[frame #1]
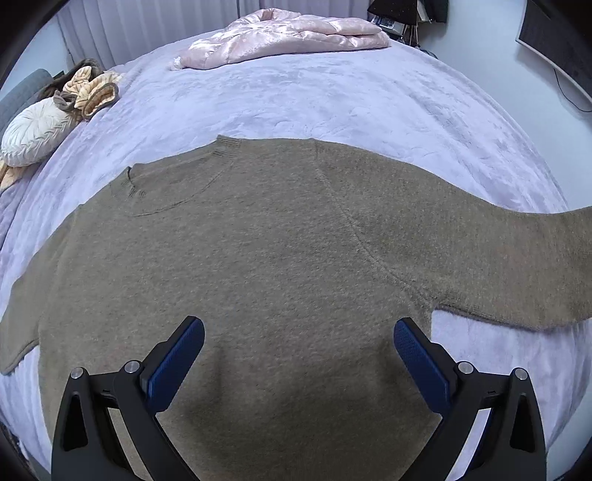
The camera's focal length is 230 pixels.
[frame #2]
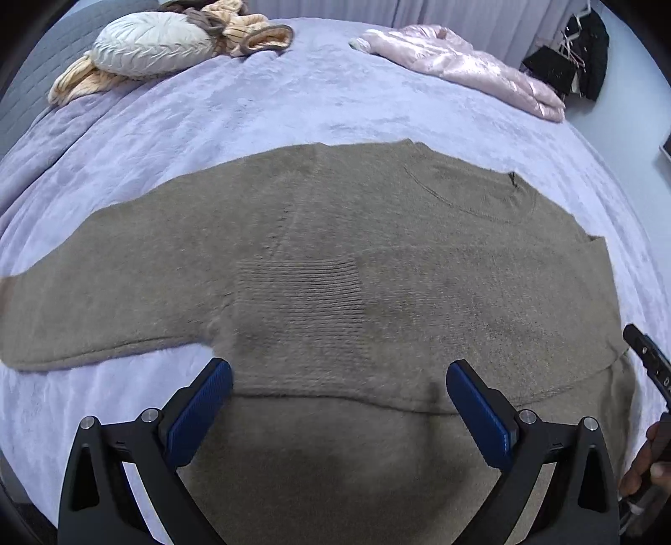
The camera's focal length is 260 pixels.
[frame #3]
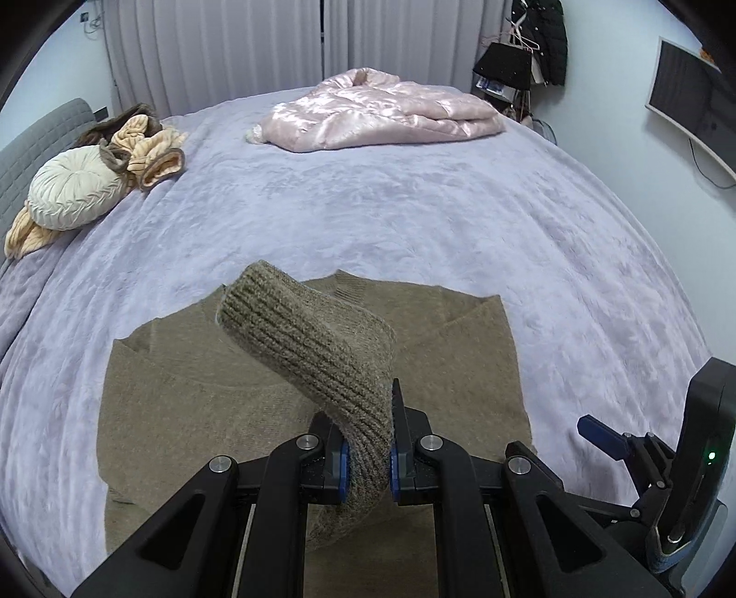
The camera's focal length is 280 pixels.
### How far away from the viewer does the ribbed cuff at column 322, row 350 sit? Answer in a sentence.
The distance between the lens and the ribbed cuff at column 322, row 350 is 0.080 m.

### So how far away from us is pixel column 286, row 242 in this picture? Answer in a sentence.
The scene depth at pixel column 286, row 242 is 0.337 m.

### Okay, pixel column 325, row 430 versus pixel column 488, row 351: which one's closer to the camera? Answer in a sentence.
Pixel column 325, row 430 and pixel column 488, row 351 differ in depth, and the closer of them is pixel column 325, row 430.

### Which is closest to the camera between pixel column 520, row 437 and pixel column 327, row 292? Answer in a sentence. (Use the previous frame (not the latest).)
For pixel column 520, row 437 versus pixel column 327, row 292, closer to the camera is pixel column 520, row 437.

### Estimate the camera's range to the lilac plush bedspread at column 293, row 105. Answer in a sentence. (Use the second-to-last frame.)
The estimated depth of the lilac plush bedspread at column 293, row 105 from the camera is 0.258 m.

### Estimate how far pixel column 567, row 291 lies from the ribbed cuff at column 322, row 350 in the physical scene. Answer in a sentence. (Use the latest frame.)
The direct distance between the ribbed cuff at column 322, row 350 and pixel column 567, row 291 works out to 0.339 m.

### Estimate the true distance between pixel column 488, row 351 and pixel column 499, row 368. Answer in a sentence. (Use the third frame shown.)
The direct distance between pixel column 488, row 351 and pixel column 499, row 368 works out to 0.019 m.

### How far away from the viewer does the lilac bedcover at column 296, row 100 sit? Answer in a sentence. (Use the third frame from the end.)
The z-distance from the camera to the lilac bedcover at column 296, row 100 is 0.265 m.

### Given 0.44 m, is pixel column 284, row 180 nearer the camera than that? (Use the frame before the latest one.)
yep

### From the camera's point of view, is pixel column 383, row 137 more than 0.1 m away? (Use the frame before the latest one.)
yep

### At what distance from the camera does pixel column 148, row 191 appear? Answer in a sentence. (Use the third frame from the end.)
The camera sees pixel column 148, row 191 at a depth of 0.204 m.

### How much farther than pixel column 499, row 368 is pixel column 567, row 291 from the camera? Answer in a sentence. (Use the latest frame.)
Along the viewing axis, pixel column 567, row 291 lies beyond pixel column 499, row 368 by 0.066 m.

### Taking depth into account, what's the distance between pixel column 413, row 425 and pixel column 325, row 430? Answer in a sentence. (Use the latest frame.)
The segment joining pixel column 413, row 425 and pixel column 325, row 430 has a length of 0.029 m.

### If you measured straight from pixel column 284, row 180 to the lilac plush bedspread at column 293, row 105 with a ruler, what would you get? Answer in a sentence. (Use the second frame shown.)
Taking depth into account, pixel column 284, row 180 and the lilac plush bedspread at column 293, row 105 are 0.156 m apart.

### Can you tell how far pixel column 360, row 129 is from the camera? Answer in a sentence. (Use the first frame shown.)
Measured from the camera, pixel column 360, row 129 is 0.235 m away.

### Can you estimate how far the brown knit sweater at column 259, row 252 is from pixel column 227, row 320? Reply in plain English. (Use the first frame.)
Straight-line distance, pixel column 227, row 320 to the brown knit sweater at column 259, row 252: 0.054 m.

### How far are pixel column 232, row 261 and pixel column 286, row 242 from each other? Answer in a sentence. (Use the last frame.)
The direct distance between pixel column 232, row 261 and pixel column 286, row 242 works out to 0.074 m.

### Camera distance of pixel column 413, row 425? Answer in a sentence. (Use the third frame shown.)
The camera sees pixel column 413, row 425 at a depth of 0.088 m.

